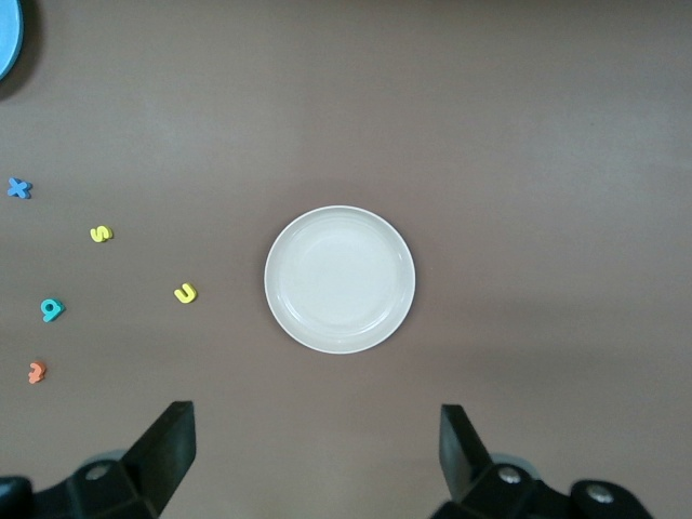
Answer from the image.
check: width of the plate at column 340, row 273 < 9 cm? No
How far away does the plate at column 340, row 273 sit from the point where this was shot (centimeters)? Approximately 57.0 cm
